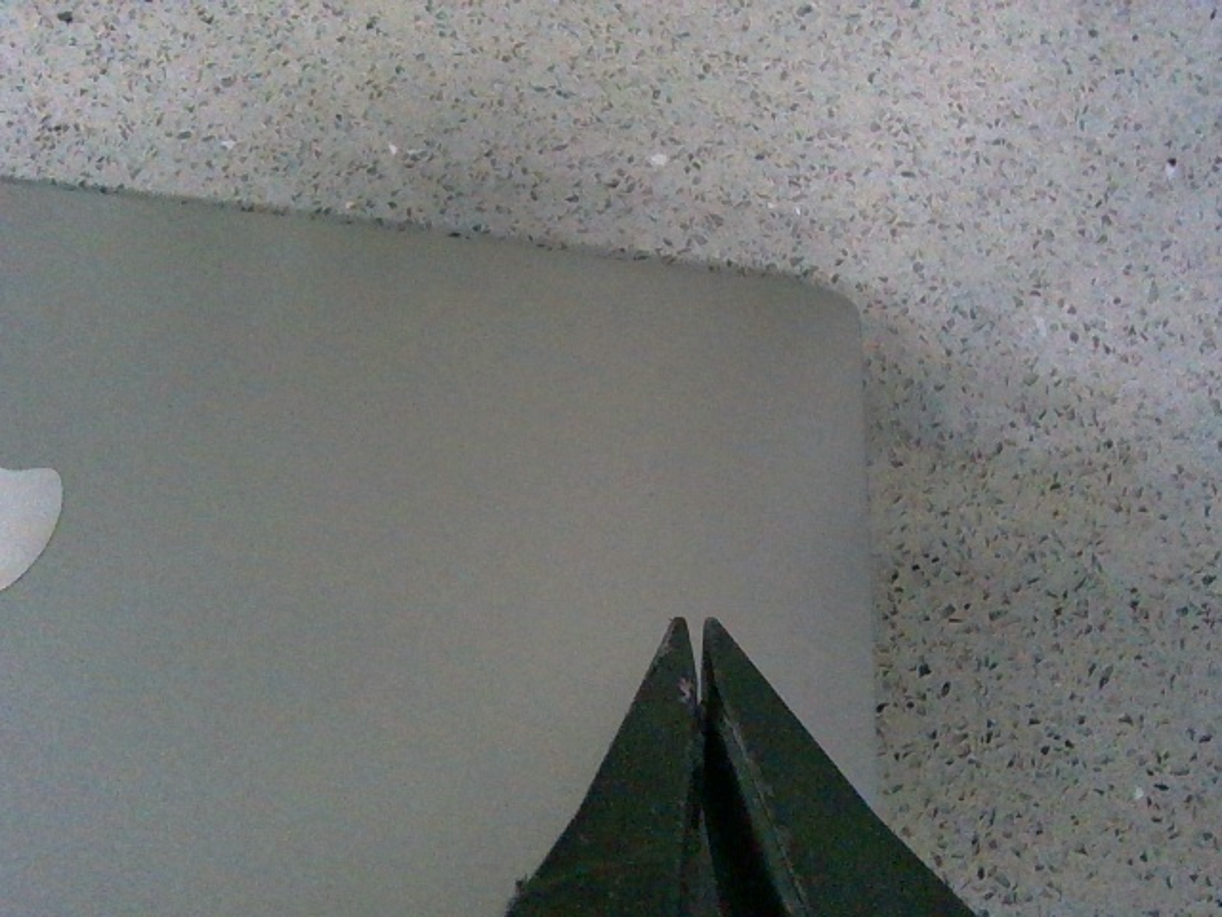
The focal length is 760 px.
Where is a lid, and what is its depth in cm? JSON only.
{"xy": [422, 497], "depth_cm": 17.5}
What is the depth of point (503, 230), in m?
0.203
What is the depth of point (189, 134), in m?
0.216
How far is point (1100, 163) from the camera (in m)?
0.197
